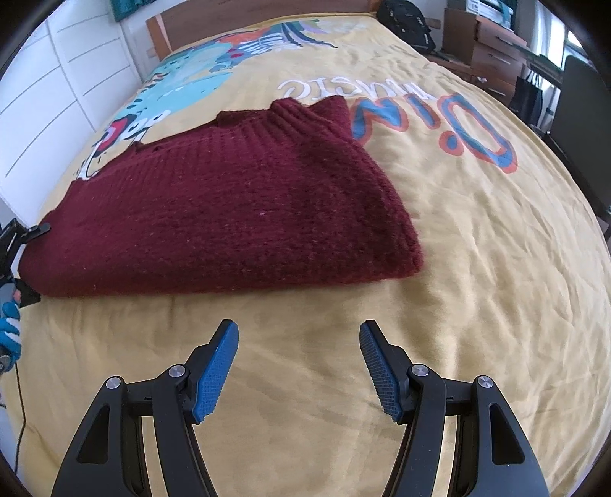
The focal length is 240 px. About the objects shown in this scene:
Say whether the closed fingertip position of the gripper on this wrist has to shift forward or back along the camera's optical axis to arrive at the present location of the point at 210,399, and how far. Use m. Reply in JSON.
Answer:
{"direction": "back", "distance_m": 0.059}

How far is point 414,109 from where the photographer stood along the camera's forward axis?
25.4 cm

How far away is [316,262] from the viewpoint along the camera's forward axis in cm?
13.4

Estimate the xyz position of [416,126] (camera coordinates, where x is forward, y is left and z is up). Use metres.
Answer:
(0.230, -0.142, 0.164)

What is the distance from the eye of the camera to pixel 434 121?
235 millimetres

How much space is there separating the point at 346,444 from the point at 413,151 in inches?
10.13

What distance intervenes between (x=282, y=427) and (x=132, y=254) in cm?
16.5

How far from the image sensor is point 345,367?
12.7 cm

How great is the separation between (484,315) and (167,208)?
0.257m

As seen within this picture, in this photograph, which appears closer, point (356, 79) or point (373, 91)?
point (373, 91)

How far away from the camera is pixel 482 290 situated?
13.3 centimetres

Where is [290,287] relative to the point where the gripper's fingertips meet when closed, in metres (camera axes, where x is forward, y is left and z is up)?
(0.027, 0.008, 0.019)

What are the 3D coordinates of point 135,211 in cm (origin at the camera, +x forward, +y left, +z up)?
(17.7, 15.4, 4.5)

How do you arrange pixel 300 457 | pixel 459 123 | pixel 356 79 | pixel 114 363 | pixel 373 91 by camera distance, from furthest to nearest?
pixel 356 79 > pixel 373 91 > pixel 459 123 > pixel 114 363 > pixel 300 457

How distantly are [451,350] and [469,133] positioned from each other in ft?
0.948

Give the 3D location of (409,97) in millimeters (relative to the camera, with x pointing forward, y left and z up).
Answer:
(284, -176, 263)

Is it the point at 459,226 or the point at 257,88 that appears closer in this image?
the point at 459,226

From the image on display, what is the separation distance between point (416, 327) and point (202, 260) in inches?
5.56

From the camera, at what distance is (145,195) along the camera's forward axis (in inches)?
7.28

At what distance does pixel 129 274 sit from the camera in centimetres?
14.7

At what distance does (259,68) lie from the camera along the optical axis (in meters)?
0.449

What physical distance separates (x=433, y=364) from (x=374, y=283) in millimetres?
66

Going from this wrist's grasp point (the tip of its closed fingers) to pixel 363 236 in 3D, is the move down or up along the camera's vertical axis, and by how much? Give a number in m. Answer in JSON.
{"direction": "up", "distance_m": 0.050}

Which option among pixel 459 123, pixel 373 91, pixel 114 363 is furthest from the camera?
pixel 373 91

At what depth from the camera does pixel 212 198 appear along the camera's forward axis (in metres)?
0.163

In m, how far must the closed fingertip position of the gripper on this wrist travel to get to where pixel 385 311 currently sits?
0.053

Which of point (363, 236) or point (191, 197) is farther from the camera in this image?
point (191, 197)
